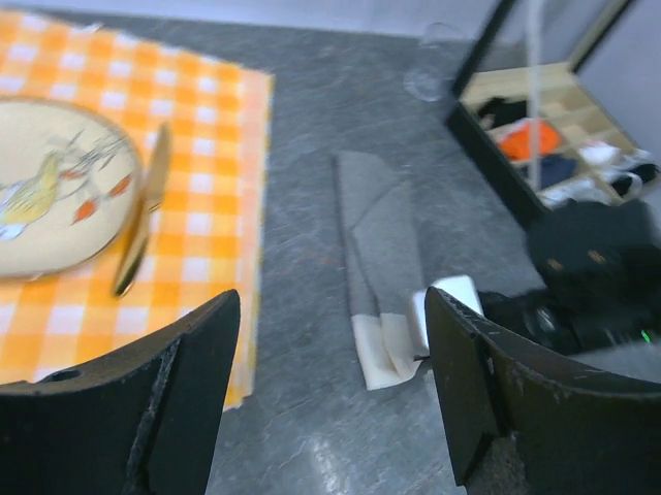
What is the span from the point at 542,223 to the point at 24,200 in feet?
1.417

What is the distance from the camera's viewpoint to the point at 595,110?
74.7cm

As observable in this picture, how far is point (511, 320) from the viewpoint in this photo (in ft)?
1.021

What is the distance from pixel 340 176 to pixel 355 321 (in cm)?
19.2

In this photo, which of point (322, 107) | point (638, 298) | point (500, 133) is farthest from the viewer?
point (500, 133)

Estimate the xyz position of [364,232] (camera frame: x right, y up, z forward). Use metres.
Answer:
(0.033, 0.020, 0.486)

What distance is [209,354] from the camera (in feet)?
0.374

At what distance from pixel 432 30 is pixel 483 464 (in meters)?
0.840

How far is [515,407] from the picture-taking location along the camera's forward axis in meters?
0.076

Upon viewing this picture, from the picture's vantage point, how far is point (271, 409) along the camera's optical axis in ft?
1.176

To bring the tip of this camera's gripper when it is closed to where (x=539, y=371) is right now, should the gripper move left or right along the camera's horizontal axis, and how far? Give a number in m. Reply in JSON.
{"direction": "right", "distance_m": 0.041}

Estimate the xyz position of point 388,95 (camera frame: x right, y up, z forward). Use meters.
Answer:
(0.082, 0.242, 0.633)

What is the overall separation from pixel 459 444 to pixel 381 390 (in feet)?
0.989

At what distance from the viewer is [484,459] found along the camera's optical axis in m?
0.091

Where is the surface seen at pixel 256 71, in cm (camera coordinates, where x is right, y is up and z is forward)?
(-11.0, 24.6, 55.7)

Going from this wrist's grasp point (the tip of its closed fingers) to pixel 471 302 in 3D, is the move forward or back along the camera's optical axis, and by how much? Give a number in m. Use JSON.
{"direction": "forward", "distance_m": 0.123}

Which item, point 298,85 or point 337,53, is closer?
point 298,85

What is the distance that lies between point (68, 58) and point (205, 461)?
528 millimetres

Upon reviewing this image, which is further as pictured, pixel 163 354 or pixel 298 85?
pixel 298 85

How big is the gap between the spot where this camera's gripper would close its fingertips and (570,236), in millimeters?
174

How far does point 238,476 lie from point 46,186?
0.316m

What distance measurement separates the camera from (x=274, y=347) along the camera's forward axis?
386 millimetres

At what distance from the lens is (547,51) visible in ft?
2.668

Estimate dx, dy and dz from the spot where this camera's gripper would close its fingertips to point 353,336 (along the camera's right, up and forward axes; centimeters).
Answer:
(1.9, -7.2, 26.9)

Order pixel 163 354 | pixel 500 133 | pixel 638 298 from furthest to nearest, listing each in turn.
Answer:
pixel 500 133 > pixel 638 298 > pixel 163 354

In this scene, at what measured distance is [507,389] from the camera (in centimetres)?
7.9
